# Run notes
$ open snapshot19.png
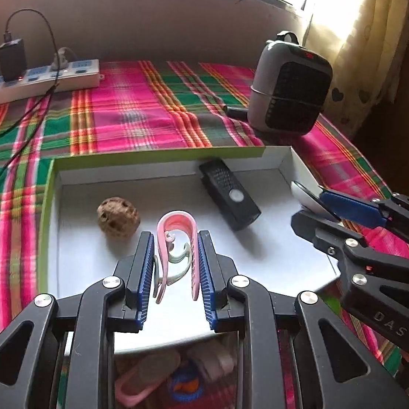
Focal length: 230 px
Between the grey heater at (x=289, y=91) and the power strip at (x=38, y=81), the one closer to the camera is the grey heater.
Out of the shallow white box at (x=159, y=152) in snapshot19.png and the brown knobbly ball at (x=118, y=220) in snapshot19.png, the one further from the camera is the shallow white box.
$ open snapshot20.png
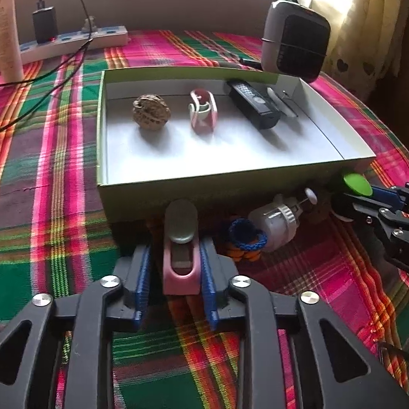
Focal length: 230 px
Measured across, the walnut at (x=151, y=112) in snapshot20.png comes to 1 inch.
